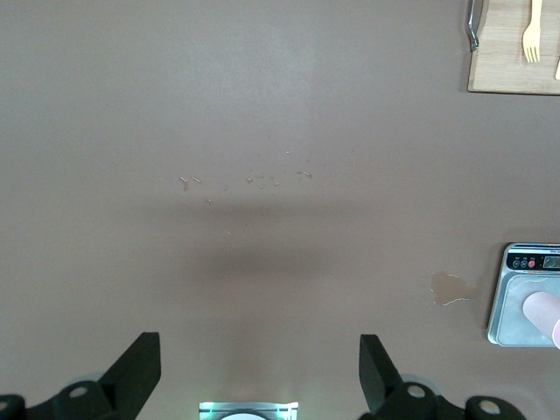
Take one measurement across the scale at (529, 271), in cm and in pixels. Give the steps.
Actual size ≈ 19.5 cm
Opposite edges: (520, 346), (531, 243)
Size in the image = √((531 − 520)² + (346 − 243)²) = 104 px
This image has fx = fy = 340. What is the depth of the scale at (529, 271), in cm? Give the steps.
Distance from the camera = focal length × actual size ÷ size in the image = 340 × 19.5 ÷ 104 = 63.8 cm
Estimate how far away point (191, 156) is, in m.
0.55
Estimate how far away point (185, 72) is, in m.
0.51
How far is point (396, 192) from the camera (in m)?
0.58
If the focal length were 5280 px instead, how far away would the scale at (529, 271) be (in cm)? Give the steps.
Distance from the camera = focal length × actual size ÷ size in the image = 5280 × 19.5 ÷ 104 = 990.0 cm
